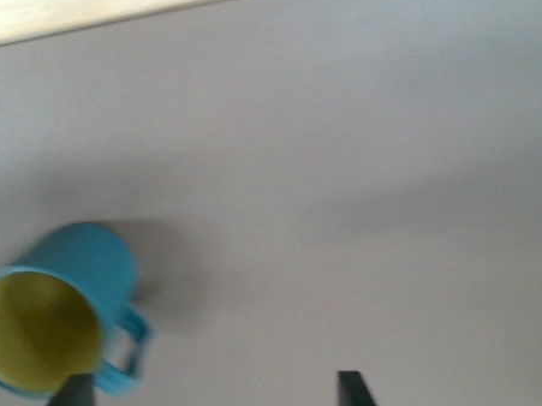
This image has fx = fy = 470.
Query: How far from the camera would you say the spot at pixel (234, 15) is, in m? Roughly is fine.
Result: Roughly 0.30 m from the viewpoint.
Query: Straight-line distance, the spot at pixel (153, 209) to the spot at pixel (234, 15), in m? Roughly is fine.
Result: 0.14 m
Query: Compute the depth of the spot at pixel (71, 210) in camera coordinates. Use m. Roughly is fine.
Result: The camera is 0.32 m from the spot at pixel (71, 210).
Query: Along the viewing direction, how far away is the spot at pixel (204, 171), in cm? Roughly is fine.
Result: Somewhere near 33 cm.
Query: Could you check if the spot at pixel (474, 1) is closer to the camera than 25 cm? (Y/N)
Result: N
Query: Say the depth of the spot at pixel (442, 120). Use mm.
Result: Approximately 333 mm.
